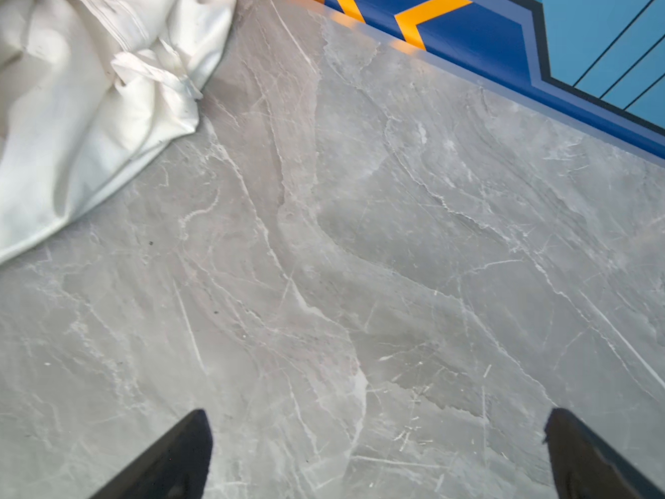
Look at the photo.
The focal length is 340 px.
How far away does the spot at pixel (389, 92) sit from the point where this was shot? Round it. 35 cm.
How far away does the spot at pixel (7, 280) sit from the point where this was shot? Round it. 26 cm.
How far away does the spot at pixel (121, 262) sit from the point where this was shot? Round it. 27 cm.
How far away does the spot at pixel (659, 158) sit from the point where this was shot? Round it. 40 cm.
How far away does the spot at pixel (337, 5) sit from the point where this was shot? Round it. 41 cm.
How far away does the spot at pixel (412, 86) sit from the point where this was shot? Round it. 36 cm.
